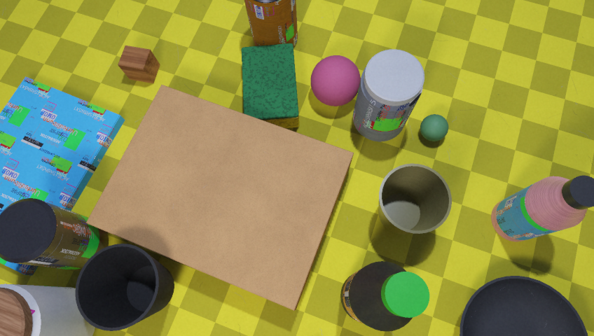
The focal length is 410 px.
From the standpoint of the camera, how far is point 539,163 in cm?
54.4

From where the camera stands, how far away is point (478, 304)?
0.481 metres

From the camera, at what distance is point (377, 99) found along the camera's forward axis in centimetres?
45.9

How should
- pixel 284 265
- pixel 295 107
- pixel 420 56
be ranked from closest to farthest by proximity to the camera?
1. pixel 284 265
2. pixel 295 107
3. pixel 420 56

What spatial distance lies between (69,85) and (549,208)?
0.633 m

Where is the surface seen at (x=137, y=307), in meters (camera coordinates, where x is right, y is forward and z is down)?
(-0.193, 0.503, 0.169)

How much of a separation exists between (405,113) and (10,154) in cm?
51.6

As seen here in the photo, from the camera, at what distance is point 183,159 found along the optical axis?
49.7 cm

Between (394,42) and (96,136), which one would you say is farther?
(394,42)

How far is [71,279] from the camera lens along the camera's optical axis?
519 millimetres

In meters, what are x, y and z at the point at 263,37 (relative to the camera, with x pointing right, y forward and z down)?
(-0.045, 0.563, -0.177)

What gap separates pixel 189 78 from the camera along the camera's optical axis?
1.971 ft

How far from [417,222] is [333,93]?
0.638 feet

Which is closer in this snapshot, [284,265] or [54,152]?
[284,265]

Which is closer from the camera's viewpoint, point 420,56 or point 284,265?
point 284,265

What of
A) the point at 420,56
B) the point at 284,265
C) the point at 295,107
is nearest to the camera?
the point at 284,265

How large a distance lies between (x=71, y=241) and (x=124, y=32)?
13.30 inches

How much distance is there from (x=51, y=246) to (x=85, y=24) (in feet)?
1.235

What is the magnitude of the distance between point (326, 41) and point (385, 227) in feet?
0.933

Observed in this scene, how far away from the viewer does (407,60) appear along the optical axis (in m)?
0.461

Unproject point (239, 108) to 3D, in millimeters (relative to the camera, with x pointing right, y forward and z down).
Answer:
(-80, 583, -84)

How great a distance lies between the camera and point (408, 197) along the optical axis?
0.533m

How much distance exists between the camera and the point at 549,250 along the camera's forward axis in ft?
1.675
